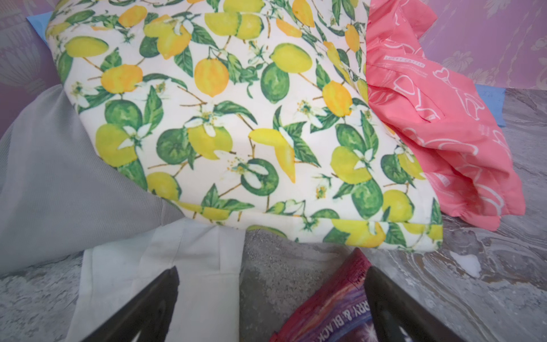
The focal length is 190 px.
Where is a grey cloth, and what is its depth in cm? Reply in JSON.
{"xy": [71, 205], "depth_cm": 13.5}
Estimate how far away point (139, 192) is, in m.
0.14
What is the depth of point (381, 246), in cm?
11.2
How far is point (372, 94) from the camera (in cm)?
22.3
